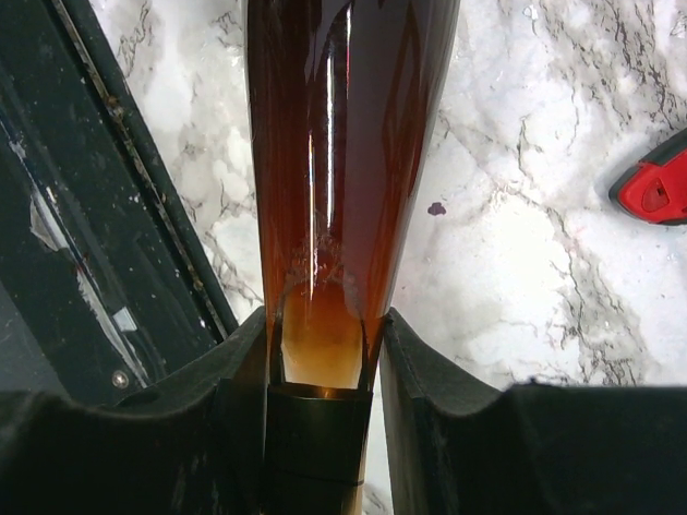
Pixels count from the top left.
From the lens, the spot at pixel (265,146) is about 11 cm away.
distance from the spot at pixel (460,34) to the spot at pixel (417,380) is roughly 20 cm
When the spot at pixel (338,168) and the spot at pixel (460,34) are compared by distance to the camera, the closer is the spot at pixel (338,168).
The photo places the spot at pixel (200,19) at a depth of 23 cm.
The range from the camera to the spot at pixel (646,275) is 23 cm.
